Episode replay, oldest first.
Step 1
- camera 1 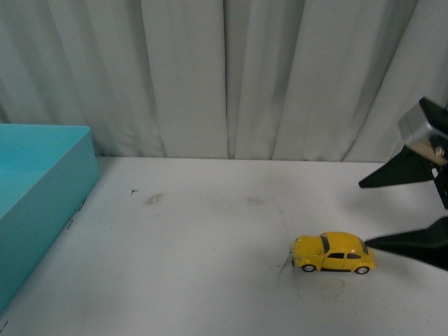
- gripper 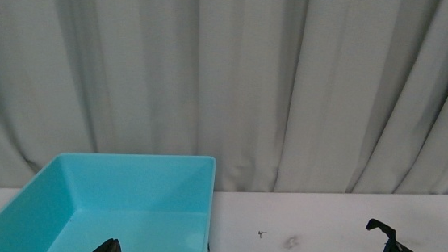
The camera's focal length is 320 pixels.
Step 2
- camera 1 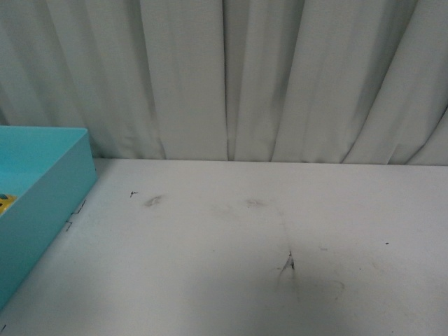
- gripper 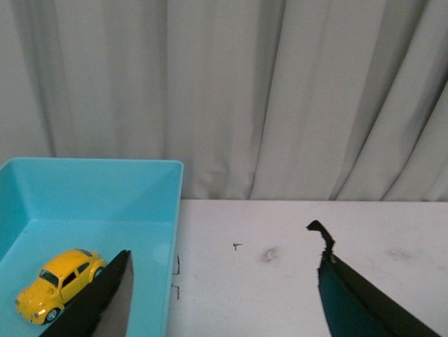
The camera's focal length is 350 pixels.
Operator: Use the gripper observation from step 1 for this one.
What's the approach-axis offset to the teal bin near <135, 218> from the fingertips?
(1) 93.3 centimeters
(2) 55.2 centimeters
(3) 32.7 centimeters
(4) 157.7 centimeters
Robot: (3)
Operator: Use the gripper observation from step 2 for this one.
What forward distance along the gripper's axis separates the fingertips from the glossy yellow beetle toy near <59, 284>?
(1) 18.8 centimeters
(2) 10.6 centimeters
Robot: (1)
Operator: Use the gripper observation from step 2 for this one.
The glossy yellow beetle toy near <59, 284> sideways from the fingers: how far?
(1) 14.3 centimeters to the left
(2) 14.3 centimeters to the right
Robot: (1)
